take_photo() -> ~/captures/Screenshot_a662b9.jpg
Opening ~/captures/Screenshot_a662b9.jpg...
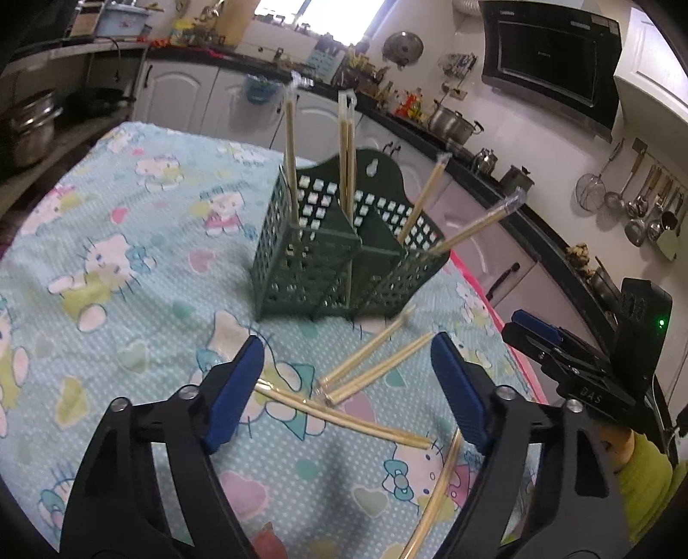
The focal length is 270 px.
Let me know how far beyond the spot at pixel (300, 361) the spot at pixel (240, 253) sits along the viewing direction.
6.0 centimeters
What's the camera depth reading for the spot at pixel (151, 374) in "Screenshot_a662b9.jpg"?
14.6 centimeters
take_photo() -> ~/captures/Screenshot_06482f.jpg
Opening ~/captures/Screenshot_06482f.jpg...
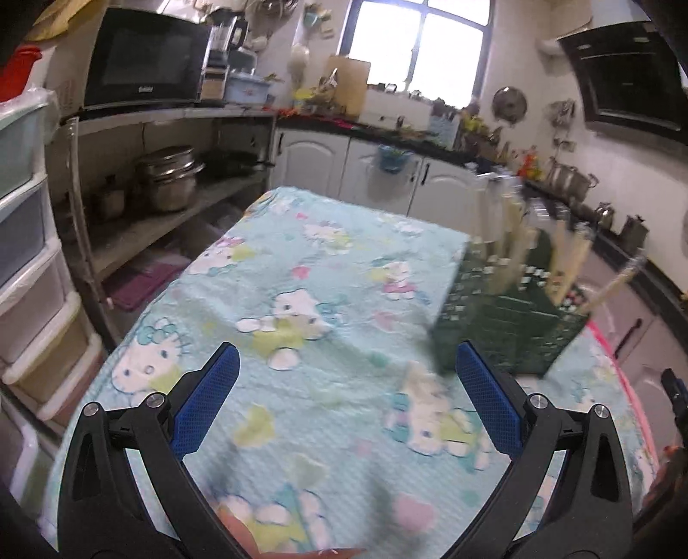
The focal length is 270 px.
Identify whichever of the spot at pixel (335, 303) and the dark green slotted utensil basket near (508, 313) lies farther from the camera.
the spot at pixel (335, 303)
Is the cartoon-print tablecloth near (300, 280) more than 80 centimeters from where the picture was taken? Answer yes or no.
no
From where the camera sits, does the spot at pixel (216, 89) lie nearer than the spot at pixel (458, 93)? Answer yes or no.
yes
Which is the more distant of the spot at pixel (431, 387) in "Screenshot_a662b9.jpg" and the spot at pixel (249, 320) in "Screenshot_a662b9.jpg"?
the spot at pixel (431, 387) in "Screenshot_a662b9.jpg"
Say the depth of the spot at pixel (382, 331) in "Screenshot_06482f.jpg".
29.1 centimeters
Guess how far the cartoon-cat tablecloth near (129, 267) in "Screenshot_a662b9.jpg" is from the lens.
19.0 centimeters
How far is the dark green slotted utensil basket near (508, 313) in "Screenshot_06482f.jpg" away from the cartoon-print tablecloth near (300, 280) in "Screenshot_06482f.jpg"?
24.8 centimeters
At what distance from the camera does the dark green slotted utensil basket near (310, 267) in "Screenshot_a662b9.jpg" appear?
21.2 centimeters
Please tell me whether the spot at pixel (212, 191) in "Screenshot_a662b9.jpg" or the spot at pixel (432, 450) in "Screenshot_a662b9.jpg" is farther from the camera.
the spot at pixel (212, 191) in "Screenshot_a662b9.jpg"
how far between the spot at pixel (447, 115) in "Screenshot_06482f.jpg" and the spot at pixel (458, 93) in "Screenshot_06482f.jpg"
26.2 centimeters
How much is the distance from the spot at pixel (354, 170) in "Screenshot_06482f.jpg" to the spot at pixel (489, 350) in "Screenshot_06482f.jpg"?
128.5 centimeters
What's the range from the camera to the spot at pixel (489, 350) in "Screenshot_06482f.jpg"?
23.7 centimeters
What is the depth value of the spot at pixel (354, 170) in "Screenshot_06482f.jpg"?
135.0 centimeters
